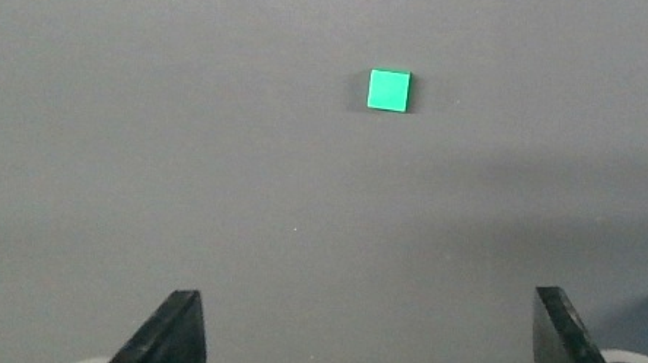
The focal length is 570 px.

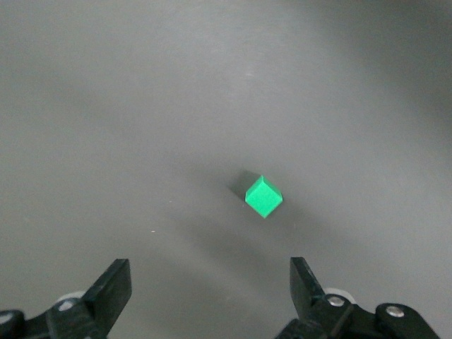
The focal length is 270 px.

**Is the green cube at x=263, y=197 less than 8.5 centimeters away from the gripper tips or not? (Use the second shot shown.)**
nope

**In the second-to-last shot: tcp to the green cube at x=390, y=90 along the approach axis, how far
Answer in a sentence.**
The approach-axis offset between the TCP and the green cube at x=390, y=90 is 37.0 centimeters.

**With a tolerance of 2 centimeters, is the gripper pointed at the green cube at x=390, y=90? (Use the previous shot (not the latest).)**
nope

